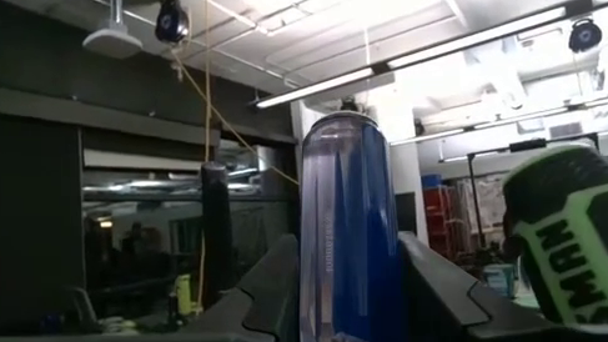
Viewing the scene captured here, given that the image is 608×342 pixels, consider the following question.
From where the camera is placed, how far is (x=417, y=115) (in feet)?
18.376

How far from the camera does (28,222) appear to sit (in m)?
2.877

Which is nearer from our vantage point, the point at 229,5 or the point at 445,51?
the point at 445,51

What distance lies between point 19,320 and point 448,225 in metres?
4.499

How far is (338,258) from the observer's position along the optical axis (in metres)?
0.083

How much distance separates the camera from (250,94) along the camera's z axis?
507.5 centimetres

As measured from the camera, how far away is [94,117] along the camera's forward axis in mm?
3401

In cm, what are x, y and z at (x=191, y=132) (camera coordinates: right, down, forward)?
(-117.1, -39.6, 425.2)

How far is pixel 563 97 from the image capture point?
4911mm

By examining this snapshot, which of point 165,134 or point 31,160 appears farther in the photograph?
point 165,134

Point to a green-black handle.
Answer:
[597, 246]

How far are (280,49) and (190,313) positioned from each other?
9.240 feet

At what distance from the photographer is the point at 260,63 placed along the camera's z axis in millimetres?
4581

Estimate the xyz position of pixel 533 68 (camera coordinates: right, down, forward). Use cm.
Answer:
(285.2, -127.7, 499.8)

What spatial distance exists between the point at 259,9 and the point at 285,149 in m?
2.318

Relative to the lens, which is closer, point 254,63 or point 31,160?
point 31,160

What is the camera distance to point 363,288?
8.0 cm

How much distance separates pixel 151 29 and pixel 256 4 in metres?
0.990
